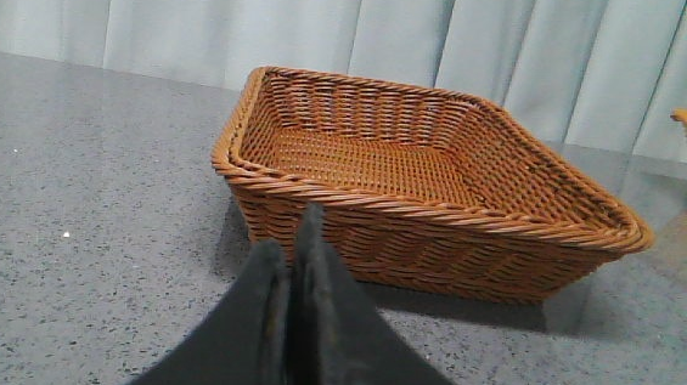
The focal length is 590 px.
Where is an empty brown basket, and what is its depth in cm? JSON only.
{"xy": [420, 182], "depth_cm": 50.4}
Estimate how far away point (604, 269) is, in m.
0.426
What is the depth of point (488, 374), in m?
0.286
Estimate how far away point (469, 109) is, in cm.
60.1
